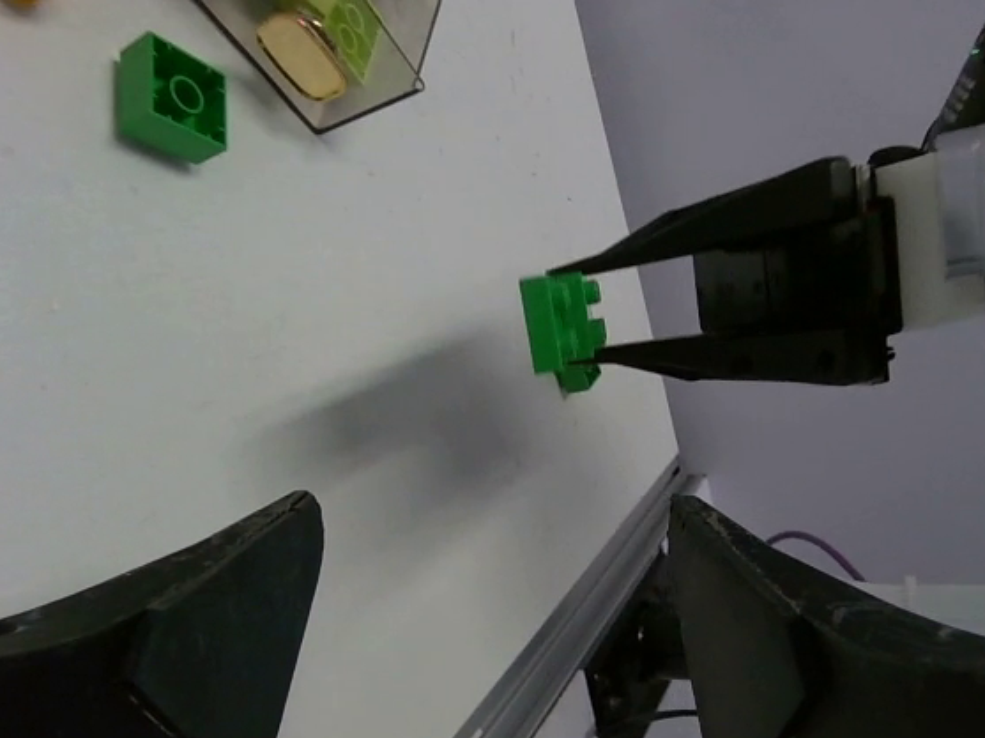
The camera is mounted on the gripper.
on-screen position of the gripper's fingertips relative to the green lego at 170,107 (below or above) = below
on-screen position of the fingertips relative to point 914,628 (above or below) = above
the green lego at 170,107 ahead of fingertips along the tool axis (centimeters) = 16.7
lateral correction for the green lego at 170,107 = left
